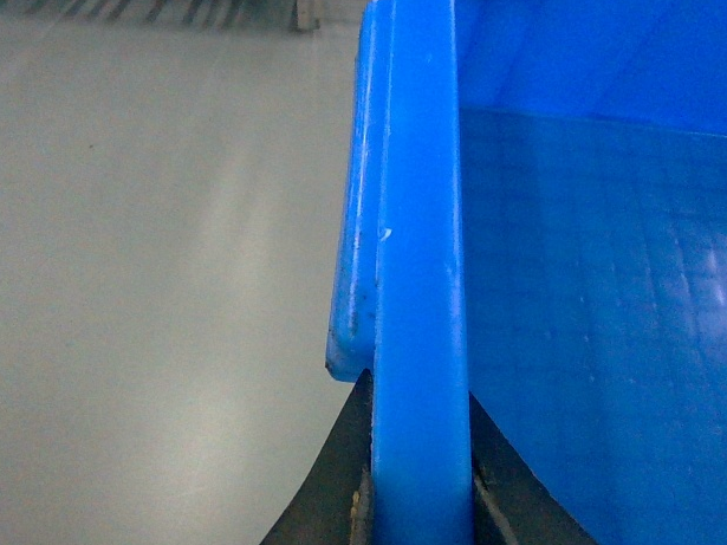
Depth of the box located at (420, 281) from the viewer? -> 3.2in or so.
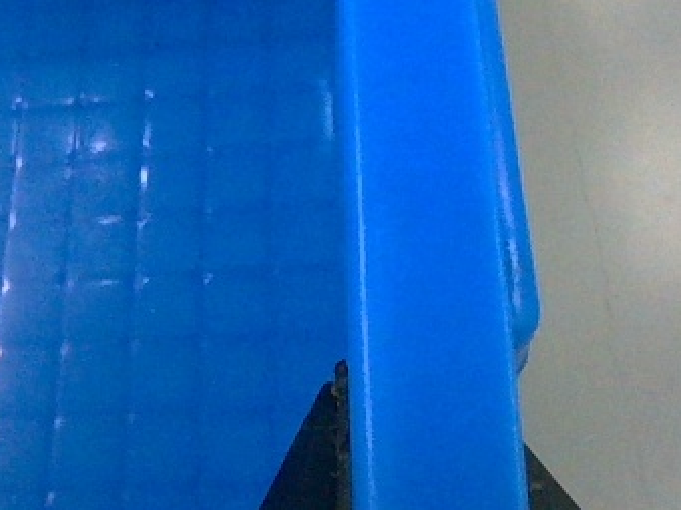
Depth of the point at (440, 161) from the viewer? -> 3.1in or so.
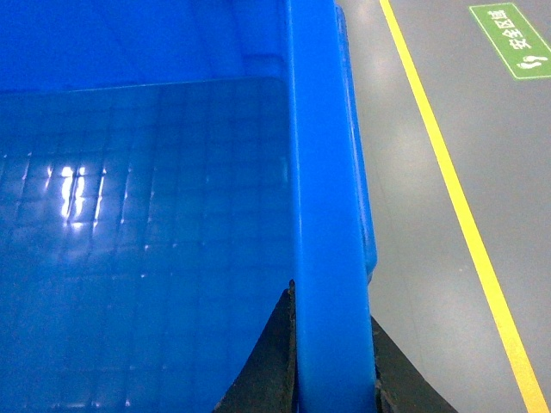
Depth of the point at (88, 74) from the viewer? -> 11.7in or so.
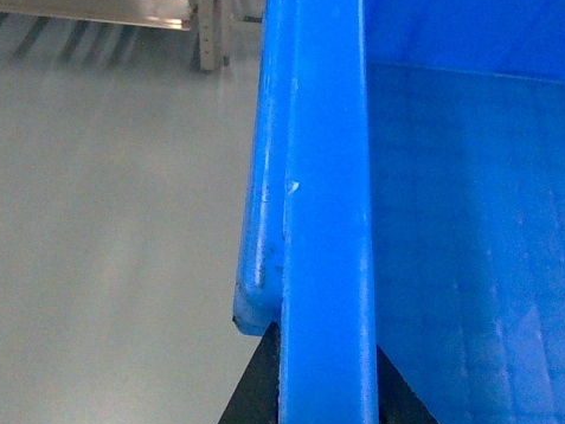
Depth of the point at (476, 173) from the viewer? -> 11.3in or so.
